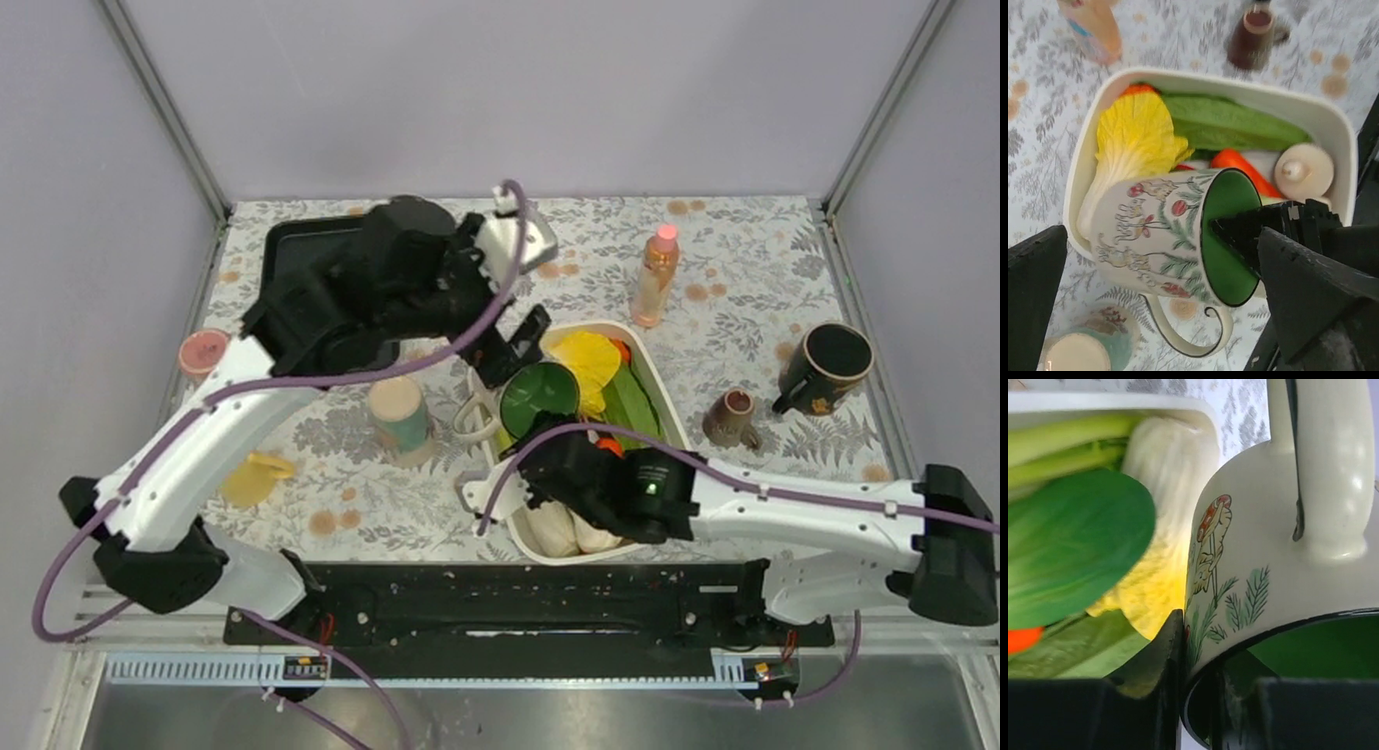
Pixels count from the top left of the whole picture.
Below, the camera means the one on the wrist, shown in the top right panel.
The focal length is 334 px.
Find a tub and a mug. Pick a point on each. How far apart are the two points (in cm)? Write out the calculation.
Tub: pixel (1330, 123), depth ≈ 44.0 cm
Mug: pixel (1160, 224), depth ≈ 22.5 cm
Offset in the image plane ≈ 25.0 cm
Depth offset = 44.0 - 22.5 = 21.5 cm
Total distance = √(offset in the image plane² + depth offset²) = √(25.0² + 21.5²) = 33.0 cm
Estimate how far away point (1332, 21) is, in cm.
53.6
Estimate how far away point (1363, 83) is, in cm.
51.4
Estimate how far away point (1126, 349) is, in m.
0.418
